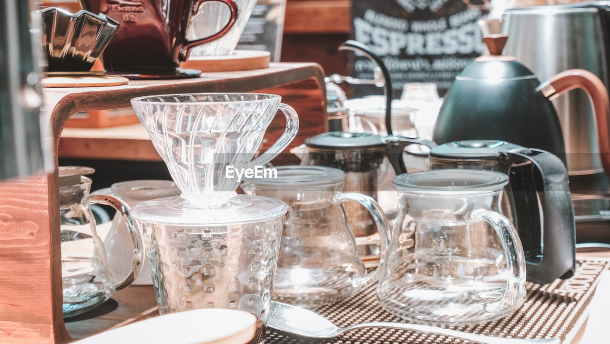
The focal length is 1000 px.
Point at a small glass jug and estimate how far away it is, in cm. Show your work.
Pixel: (452, 250)
Opposite edges: (452, 169), (452, 324)
Apparent size = 324 − 169 = 155 px
True size ≈ 12.5 cm
Depth = focal length × true size / apparent size = 1000 × 12.5 / 155 = 80.6 cm
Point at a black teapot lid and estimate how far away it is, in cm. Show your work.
Pixel: (474, 150)
Opposite edges: (430, 152), (526, 148)
Apparent size = √((526 − 430)² + (152 − 148)²) = 96 px
True size ≈ 8.3 cm
Depth = focal length × true size / apparent size = 1000 × 8.3 / 96 = 86.5 cm
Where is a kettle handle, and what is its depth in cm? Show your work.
Pixel: (551, 219)
Opposite edges: (533, 149), (557, 277)
Apparent size = √((557 − 533)² + (277 − 149)²) = 130 px
True size ≈ 11.0 cm
Depth = focal length × true size / apparent size = 1000 × 11.0 / 130 = 84.6 cm
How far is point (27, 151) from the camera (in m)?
0.484
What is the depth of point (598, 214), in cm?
104.5
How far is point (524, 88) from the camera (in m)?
1.011
